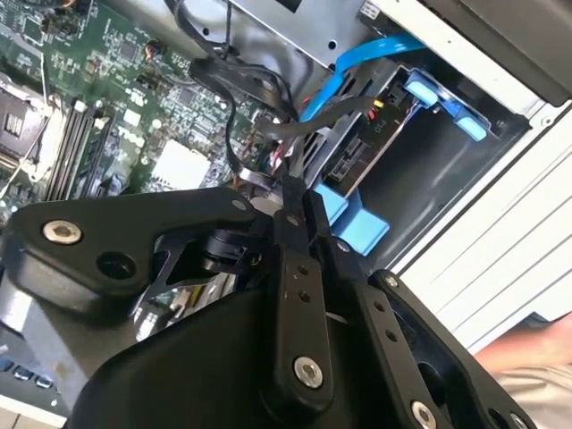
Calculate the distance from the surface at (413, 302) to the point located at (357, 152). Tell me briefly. roughly 10.6 centimeters
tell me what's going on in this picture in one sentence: a black gripper is reaching into an opened computer, with a green circuit board on the left, bundled cables in the middle and a drive bay with blue plastic parts on the right.
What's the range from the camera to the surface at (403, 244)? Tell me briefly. Estimated at 21.9 centimeters.
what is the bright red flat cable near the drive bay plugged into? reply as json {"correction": "the bright flat cable near the drive bay is blue, not red"}
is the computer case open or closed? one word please open
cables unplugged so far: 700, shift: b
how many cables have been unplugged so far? 700 cables
